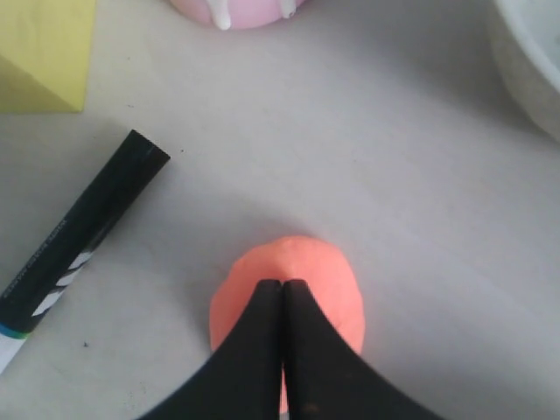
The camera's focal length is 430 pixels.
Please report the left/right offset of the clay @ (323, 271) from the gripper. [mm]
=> Right: 12 mm
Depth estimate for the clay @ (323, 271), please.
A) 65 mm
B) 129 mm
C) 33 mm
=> B)
